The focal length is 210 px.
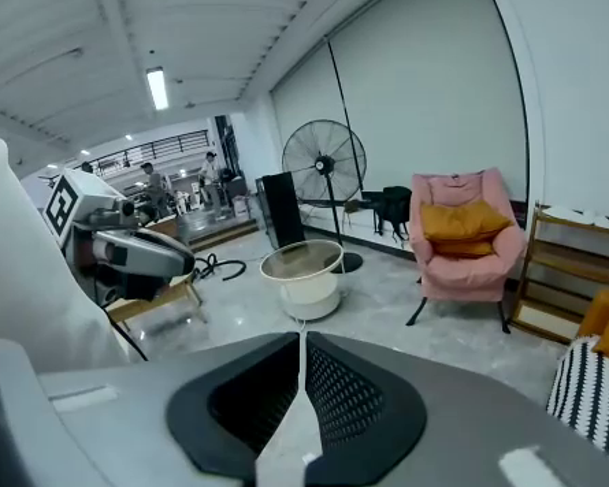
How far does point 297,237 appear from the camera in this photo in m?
2.808

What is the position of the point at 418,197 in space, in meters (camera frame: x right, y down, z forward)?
(0.789, -0.315, 1.312)

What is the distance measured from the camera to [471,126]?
1.173m

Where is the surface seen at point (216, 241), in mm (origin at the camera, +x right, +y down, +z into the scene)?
(-1758, -35, 3982)

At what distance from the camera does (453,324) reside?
109.7 cm

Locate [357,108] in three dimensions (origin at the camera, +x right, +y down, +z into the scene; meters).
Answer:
(0.596, -1.505, 2.023)

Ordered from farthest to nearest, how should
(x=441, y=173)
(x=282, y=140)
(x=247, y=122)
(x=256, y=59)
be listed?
1. (x=247, y=122)
2. (x=282, y=140)
3. (x=256, y=59)
4. (x=441, y=173)

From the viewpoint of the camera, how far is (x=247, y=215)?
15.228ft

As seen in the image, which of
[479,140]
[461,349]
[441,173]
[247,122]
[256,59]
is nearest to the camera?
[461,349]

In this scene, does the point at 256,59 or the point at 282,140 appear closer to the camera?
the point at 256,59

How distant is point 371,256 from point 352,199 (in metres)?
0.848

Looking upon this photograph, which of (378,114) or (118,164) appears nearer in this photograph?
(378,114)

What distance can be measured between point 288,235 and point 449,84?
2.373 meters

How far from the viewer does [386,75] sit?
1.568 meters

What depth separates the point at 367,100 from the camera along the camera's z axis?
6.151ft

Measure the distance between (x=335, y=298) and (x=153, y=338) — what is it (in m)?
1.665

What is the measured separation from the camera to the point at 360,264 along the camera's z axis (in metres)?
2.083

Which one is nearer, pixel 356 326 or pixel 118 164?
pixel 356 326

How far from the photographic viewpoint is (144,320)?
184.3 centimetres

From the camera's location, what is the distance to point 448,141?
4.545ft

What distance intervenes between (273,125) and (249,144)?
1180mm

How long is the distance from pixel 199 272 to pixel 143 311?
132.2 cm

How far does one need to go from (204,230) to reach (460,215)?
14.359 feet
